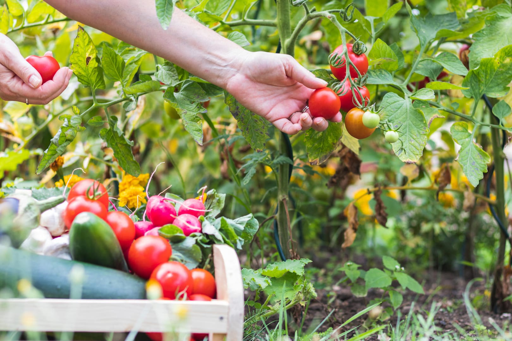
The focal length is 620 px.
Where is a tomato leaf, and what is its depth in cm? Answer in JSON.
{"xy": [405, 126], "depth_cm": 93.0}
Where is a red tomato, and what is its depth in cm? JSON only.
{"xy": [148, 254], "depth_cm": 78.1}
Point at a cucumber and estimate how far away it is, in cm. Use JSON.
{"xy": [95, 242], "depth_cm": 75.7}
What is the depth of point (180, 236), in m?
0.831
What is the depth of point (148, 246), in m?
0.782
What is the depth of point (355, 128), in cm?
90.2
